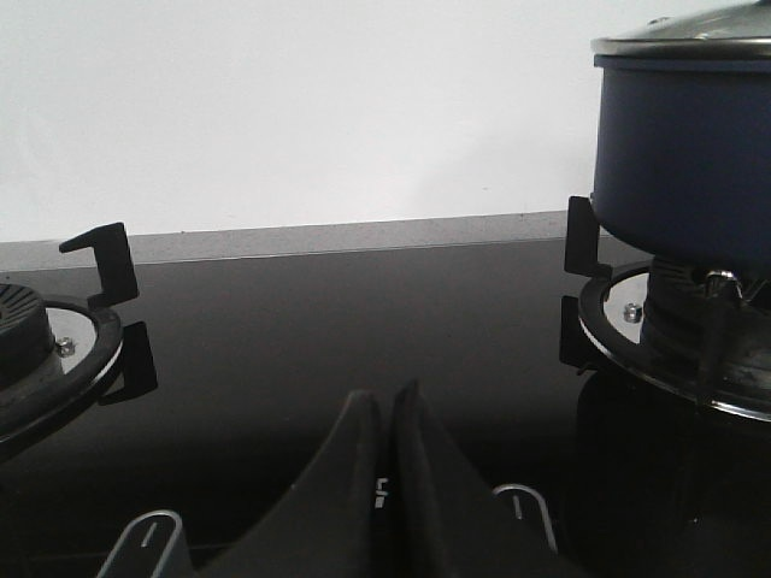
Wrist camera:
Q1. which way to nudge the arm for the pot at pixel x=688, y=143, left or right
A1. right

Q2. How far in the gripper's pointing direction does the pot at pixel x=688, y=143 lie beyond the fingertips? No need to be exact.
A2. roughly 6 inches

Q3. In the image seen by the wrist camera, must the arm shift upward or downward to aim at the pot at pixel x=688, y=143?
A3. up

